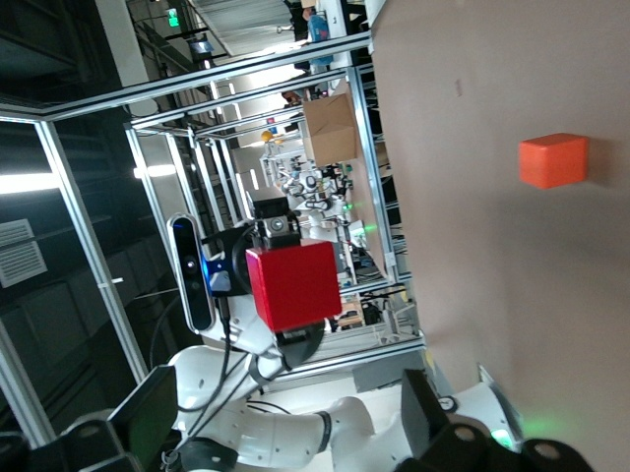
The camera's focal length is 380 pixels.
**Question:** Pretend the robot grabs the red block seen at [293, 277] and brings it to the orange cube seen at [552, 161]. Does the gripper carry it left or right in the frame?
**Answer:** right

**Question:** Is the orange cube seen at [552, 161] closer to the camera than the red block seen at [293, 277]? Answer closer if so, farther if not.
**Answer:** farther

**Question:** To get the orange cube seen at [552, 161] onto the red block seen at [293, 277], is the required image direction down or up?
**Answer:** down

